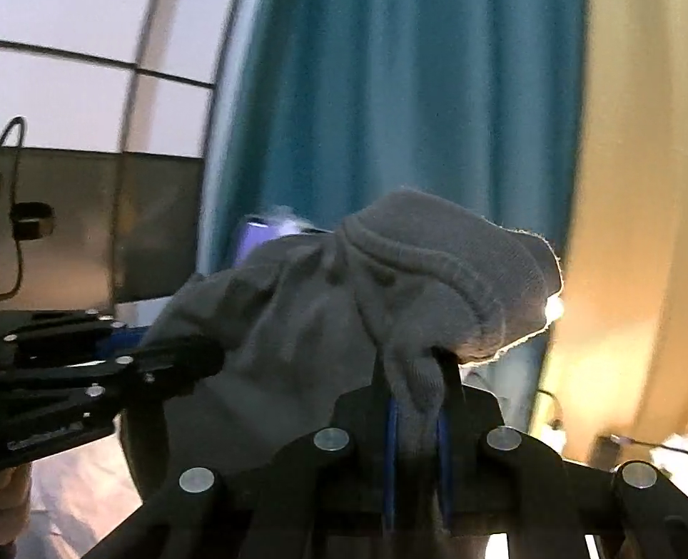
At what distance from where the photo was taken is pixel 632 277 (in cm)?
46.6

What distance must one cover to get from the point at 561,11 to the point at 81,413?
663 mm

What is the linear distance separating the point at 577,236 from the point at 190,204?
2.043ft

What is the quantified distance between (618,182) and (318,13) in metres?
0.577

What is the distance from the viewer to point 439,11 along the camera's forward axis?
53.6 cm

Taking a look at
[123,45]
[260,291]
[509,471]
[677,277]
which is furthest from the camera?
[123,45]

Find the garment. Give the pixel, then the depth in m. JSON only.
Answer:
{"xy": [305, 342], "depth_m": 0.136}

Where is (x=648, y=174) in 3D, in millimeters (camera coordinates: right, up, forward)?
(362, 121, 421)

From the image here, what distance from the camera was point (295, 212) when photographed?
78.4 cm

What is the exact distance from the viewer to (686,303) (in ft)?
1.494

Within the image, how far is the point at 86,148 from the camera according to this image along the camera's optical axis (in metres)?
0.543

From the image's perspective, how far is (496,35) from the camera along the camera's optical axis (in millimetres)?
490

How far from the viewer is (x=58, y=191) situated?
0.526 metres

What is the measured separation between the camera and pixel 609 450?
504 mm

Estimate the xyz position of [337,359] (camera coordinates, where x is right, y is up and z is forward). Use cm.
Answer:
(-0.2, -2.4, 12.9)

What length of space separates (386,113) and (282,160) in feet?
0.736

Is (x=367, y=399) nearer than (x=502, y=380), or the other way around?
(x=367, y=399)

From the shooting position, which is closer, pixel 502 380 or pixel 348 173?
pixel 502 380
